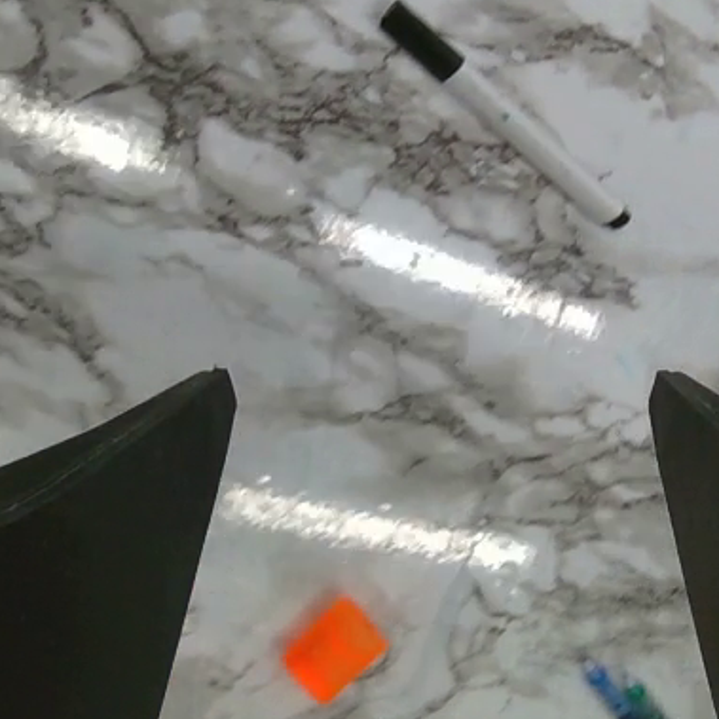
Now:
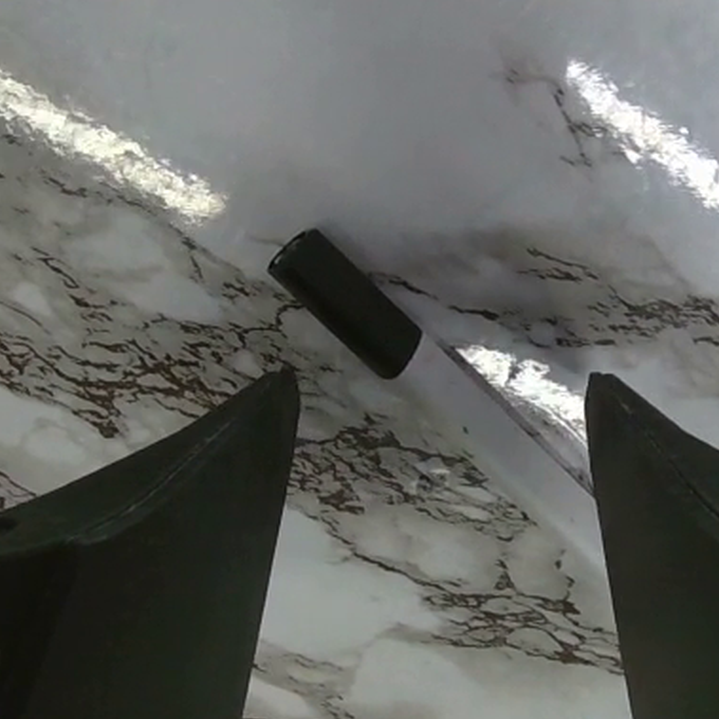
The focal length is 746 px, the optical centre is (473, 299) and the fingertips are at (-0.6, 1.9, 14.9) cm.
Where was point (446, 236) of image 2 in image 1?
[459, 3]
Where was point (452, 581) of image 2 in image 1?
[509, 242]
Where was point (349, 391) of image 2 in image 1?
[428, 106]
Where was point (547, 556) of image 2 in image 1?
[557, 211]
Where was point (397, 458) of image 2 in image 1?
[461, 149]
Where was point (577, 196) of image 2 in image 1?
out of view
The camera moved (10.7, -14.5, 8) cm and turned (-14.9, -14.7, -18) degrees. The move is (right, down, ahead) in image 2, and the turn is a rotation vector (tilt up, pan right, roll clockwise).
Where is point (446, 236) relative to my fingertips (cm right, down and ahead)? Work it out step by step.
In image 1: (459, 3)
Lens distortion: small
Without the rotation = (459, 3) rotated by (14.9, 14.7, 18) degrees = (814, -228)
Parallax in y = -228 - 236 = -464 px
Pixels from centre = -228 - 299 = -527 px
Depth = (focal length · move down - pixels from centre · move ahead) / parallax = (746 · (-14.5) - (-527) · 8) / (-464) = (-10817 - (-4216)) / (-464) = -6601 / (-464) = 14.2 cm
Right of the camera = (x - centre x) · depth / focal length = (446 - 473) · 14.2 / 746 = -0.5 cm
Down from the camera = (y - centre y) · depth / focal length = (236 - 299) · 14.2 / 746 = -1.2 cm
Offset = (right, down, depth) - fingertips = (-0.5, -1.2, 14.2) - (-0.6, 1.9, 14.9) = (0.1, -3.1, -0.7) cm
Between the fingers? no
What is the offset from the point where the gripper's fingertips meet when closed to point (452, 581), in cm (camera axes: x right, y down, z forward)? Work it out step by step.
In image 1: (509, 242)
Lens distortion: small
Without the rotation = (509, 242) rotated by (14.9, 14.7, 18) degrees = (764, 80)
Parallax in y = 80 - 581 = -501 px
Pixels from centre = 80 - 299 = -219 px
Depth = (focal length · move down - pixels from centre · move ahead) / parallax = (746 · (-14.5) - (-219) · 8) / (-501) = (-10817 - (-1752)) / (-501) = -9065 / (-501) = 18.1 cm
Right of the camera = (x - centre x) · depth / focal length = (452 - 473) · 18.1 / 746 = -0.5 cm
Down from the camera = (y - centre y) · depth / focal length = (581 - 299) · 18.1 / 746 = 6.8 cm
Offset = (right, down, depth) - fingertips = (-0.5, 6.8, 18.1) - (-0.6, 1.9, 14.9) = (0.1, 4.9, 3.2) cm
Between the fingers? no
